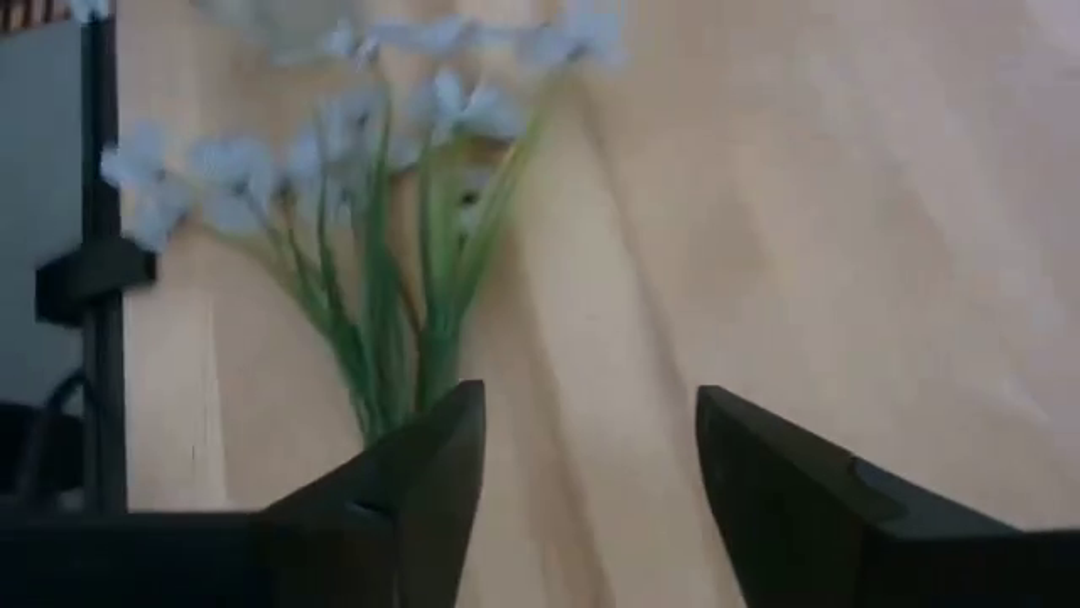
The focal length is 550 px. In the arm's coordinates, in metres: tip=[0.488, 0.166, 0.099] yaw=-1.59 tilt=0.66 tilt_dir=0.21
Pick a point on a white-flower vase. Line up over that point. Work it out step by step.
White-flower vase: pixel (287, 26)
Spot straight below the gripper: (617, 427)
Error right in the picture: about -0.156 m
Error up in the picture: about 0.198 m
Picture right, in the arm's axes = (cos(yaw), sin(yaw)) = (cos(-1.59), sin(-1.59)) = (-0.019, -1.000)
Picture up, in the arm's axes = (-sin(yaw), cos(yaw)) = (1.000, -0.019)
Move = error right * picture right + error up * picture up = -0.156 * (-0.019, -1.000) + 0.198 * (1.000, -0.019) = (0.201, 0.152) m
Goal = tip + move = (0.488, 0.166) + (0.201, 0.152) = (0.689, 0.318) m
Length of the move = sqrt(0.201^2 + 0.152^2) = 0.252 m
Lined up to begin with (within 0.02 m)? 0.252 >= 0.02, so no
